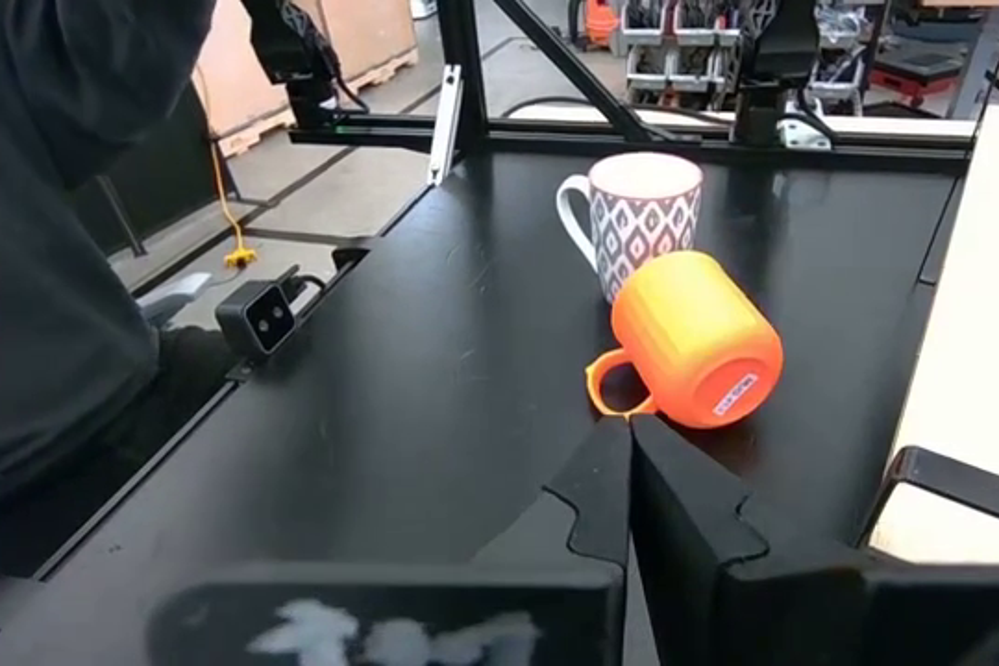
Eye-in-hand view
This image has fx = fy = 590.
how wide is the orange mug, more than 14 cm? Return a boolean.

False

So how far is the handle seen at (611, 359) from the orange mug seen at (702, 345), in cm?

9.0 cm.

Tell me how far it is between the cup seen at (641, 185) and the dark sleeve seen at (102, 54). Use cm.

48.0 cm.

